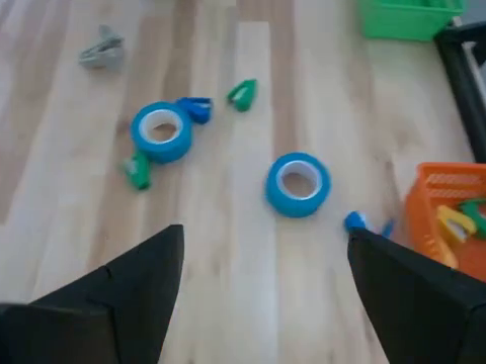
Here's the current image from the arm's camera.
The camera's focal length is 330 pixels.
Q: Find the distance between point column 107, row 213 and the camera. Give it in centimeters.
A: Looking through the camera, point column 107, row 213 is about 32.2 centimetres away.
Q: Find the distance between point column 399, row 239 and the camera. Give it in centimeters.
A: Looking through the camera, point column 399, row 239 is about 32.6 centimetres away.
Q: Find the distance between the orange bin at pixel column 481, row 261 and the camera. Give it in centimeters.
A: Looking through the camera, the orange bin at pixel column 481, row 261 is about 31.7 centimetres away.
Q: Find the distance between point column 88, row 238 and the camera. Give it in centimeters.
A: Looking through the camera, point column 88, row 238 is about 31.0 centimetres away.
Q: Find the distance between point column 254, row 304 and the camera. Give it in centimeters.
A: Looking through the camera, point column 254, row 304 is about 29.2 centimetres away.
